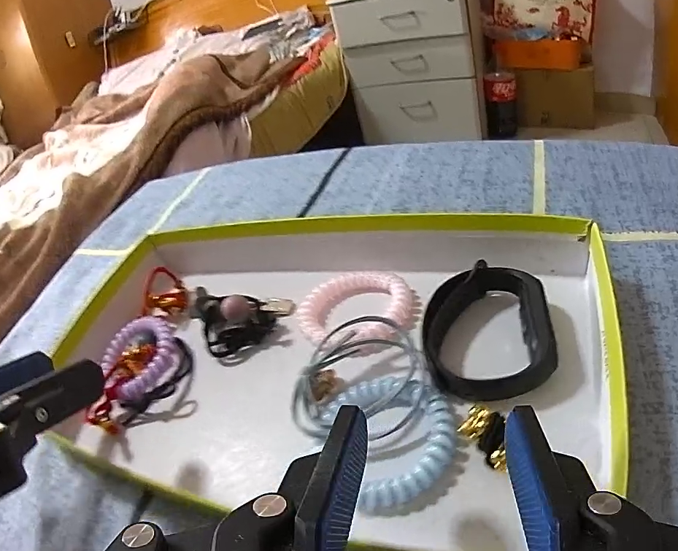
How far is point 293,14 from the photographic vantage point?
141.8 centimetres

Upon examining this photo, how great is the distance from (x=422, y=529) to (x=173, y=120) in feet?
2.688

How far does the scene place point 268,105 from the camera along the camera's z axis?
1035mm

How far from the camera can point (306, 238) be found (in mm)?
243

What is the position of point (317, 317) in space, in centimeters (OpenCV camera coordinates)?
(-1.1, 2.0, 21.6)

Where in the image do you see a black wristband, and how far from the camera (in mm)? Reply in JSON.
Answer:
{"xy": [495, 334], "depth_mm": 182}

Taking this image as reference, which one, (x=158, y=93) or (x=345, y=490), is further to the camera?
(x=158, y=93)

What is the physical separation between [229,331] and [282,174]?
18.4cm

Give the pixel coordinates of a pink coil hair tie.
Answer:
(360,305)

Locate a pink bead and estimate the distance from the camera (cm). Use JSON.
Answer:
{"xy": [235, 306], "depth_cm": 23.0}

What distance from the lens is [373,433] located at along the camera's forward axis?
0.160 meters

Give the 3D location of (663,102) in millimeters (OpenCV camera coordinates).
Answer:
(1042, -617, 1138)

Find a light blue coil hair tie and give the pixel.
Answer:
(407,460)

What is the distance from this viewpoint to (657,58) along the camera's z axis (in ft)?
3.675

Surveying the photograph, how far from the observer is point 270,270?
0.867 feet

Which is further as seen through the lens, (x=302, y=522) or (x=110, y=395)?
(x=110, y=395)

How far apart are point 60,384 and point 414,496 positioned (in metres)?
0.141

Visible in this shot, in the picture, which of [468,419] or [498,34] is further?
[498,34]

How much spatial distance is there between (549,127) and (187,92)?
1159 mm

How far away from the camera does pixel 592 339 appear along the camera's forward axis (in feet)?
0.537

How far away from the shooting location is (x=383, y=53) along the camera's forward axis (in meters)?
1.185
